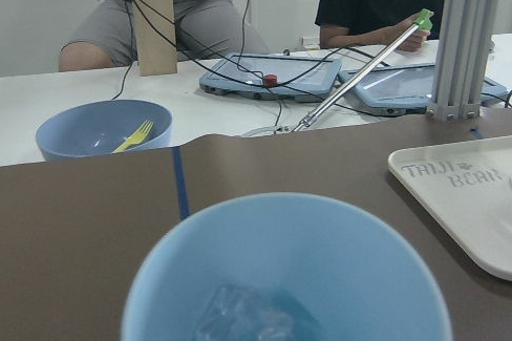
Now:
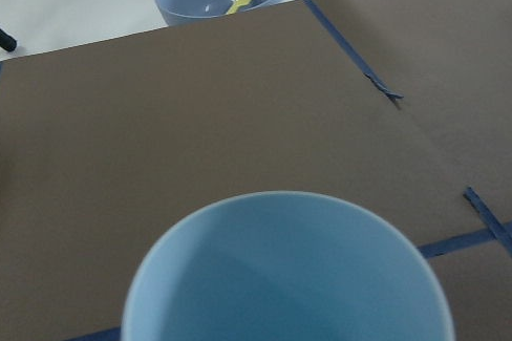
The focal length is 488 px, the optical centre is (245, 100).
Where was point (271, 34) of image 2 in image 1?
[121, 181]
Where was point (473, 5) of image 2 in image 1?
[330, 173]
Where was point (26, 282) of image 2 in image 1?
out of view
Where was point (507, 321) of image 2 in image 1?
out of view
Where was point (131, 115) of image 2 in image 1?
out of view
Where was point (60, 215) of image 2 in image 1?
out of view
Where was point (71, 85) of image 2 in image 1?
out of view
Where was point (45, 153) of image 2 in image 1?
out of view
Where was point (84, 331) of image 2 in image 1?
out of view
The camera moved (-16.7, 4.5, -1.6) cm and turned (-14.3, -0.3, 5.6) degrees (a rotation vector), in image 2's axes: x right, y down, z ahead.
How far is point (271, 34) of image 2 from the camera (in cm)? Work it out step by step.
Match in image 1: (121, 181)
Lens distortion: small
Without the rotation = (121, 181) rotated by (14.3, 0.3, -5.6) degrees = (128, 70)
Shift in x = 128 − 271 = -143 px
Pixels from centre = 128 − 245 = -117 px
Depth = (focal length × move right − pixels from centre × move ahead) / shift = (488 × (-16.7) − (-117) × (-1.6)) / (-143) = (-8149.6 − 187.2) / (-143) = -8336.8 / (-143) = 58.3 cm
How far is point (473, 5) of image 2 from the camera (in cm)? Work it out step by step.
Match in image 1: (330, 173)
Lens distortion: small
Without the rotation = (330, 173) rotated by (14.3, 0.3, -5.6) degrees = (333, 42)
Shift in x = 333 − 473 = -140 px
Pixels from centre = 333 − 245 = 88 px
Depth = (focal length × move right − pixels from centre × move ahead) / shift = (488 × (-16.7) − 88 × (-1.6)) / (-140) = (-8149.6 − (-140.8)) / (-140) = -8008.8 / (-140) = 57.2 cm
